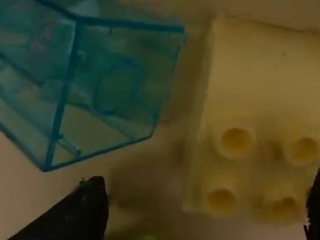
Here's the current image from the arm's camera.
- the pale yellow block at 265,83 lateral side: right
